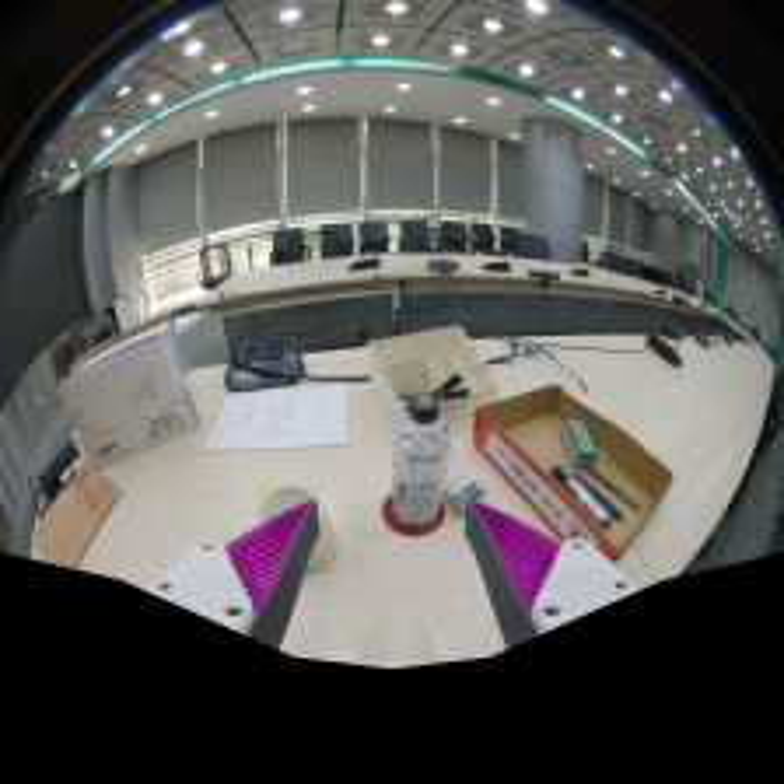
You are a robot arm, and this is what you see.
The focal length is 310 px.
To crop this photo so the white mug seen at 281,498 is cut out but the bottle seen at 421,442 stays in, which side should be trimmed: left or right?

Left

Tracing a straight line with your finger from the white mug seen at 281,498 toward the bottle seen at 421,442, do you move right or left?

Right

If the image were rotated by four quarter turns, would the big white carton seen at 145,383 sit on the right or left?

Left

